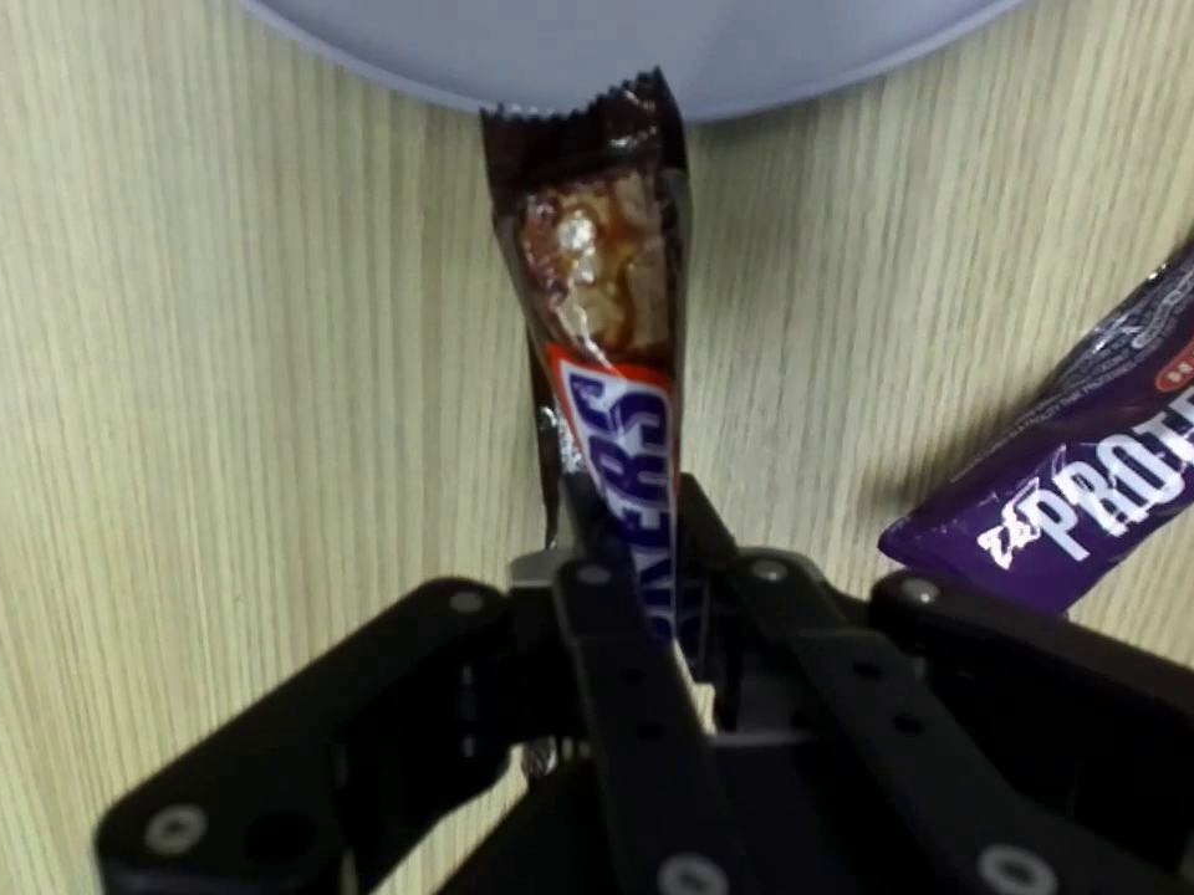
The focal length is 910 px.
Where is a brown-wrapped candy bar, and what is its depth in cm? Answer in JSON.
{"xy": [587, 172], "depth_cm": 13.6}
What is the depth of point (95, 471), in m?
0.253
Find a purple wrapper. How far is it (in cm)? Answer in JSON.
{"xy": [1129, 439], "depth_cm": 18.5}
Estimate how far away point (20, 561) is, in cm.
26.8
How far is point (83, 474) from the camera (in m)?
0.253
